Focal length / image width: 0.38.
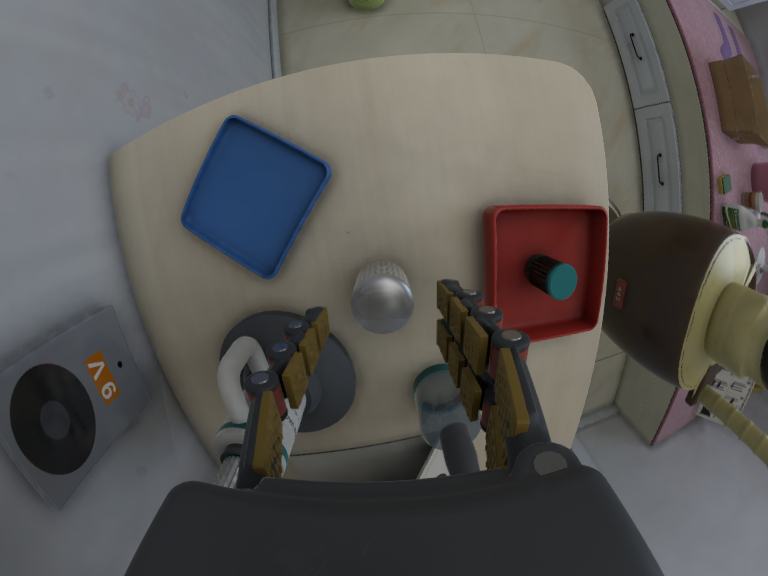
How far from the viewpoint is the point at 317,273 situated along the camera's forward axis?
0.247 meters

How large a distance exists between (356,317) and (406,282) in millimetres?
43

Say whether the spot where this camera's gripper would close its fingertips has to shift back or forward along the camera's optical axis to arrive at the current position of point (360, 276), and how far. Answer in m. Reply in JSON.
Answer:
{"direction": "forward", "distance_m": 0.051}

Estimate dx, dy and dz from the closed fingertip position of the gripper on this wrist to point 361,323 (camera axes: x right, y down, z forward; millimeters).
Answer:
(-15, 1, 36)

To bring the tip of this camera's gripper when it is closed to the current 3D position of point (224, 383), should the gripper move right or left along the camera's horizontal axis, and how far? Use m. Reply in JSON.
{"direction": "left", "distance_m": 0.103}

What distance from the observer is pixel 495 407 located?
0.331ft

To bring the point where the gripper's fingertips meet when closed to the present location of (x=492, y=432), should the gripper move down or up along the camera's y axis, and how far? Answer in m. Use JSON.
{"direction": "down", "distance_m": 0.028}

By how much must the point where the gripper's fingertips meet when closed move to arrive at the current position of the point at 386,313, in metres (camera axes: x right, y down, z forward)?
(0.002, -0.006, 0.033)

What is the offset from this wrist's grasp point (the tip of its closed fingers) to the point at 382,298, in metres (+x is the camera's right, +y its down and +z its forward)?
(0.000, -0.017, 0.030)

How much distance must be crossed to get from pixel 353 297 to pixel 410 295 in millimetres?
39

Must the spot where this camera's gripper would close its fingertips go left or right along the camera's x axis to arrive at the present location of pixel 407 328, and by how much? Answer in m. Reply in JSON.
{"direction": "right", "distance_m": 0.022}

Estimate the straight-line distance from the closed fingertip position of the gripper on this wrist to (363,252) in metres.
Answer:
0.093

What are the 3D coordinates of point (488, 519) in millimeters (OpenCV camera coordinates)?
(17, 37, 34)

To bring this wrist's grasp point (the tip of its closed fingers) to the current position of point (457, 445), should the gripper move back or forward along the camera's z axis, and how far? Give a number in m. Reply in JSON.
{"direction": "forward", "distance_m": 0.024}

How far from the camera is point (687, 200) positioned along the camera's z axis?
683mm

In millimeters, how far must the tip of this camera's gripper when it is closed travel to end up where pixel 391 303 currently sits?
34

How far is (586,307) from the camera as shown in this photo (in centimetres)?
25.0

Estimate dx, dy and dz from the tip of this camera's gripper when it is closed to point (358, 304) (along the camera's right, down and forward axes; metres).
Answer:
(-0.017, -0.013, 0.031)

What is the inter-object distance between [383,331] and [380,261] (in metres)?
0.061

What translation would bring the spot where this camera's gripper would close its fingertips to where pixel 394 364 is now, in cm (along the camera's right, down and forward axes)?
(1.1, 5.0, 10.7)
